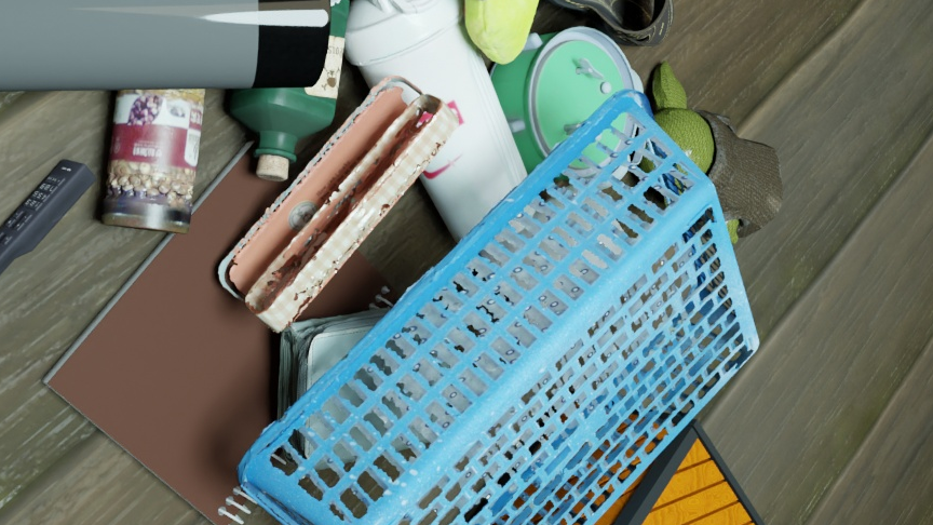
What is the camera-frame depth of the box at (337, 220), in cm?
64.7
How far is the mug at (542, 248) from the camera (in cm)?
78.7
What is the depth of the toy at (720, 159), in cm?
89.4
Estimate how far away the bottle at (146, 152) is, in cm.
62.8
